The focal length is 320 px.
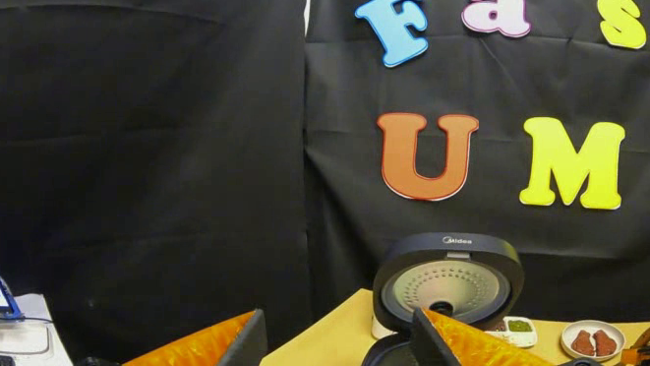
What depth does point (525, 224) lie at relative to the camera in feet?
2.479

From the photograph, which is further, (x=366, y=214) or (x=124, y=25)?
(x=366, y=214)

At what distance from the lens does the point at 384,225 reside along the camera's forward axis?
962mm

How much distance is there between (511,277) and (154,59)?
36.58 inches

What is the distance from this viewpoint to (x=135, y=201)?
70.3cm

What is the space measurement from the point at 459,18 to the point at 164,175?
1035 mm

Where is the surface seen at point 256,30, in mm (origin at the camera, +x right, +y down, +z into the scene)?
(-228, -545, 873)

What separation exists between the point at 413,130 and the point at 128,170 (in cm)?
81.4

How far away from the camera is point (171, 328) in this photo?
77.0 centimetres

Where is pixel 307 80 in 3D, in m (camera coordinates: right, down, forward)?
(-0.068, -0.416, 1.064)

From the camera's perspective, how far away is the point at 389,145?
0.942 m

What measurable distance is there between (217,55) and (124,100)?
30.9cm

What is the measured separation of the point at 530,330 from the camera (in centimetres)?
56.1

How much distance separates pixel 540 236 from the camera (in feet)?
2.404

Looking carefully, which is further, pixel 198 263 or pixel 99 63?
pixel 198 263

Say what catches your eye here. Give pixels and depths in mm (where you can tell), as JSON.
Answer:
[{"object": "plate", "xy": [592, 341]}, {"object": "rice cooker", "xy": [394, 362], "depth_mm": 428}]

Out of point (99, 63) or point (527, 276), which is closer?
point (99, 63)

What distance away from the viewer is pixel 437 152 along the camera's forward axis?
2.881ft
